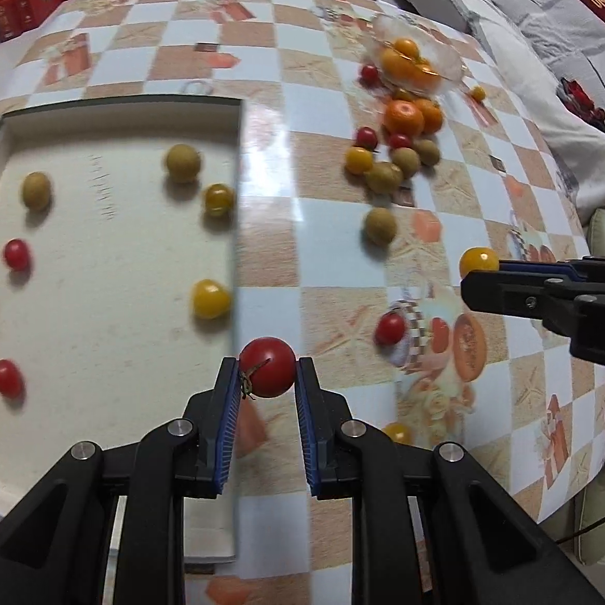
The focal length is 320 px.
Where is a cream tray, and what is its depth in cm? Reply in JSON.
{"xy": [99, 324], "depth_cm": 17.4}
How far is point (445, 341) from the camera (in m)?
0.212
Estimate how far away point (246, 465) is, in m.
0.170
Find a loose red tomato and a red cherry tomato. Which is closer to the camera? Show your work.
Loose red tomato: pixel (389, 328), depth: about 19.3 cm
Red cherry tomato: pixel (267, 366), depth: about 11.2 cm
Comparison: 11.2 < 19.3
Closer to the camera: red cherry tomato
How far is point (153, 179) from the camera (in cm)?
20.6
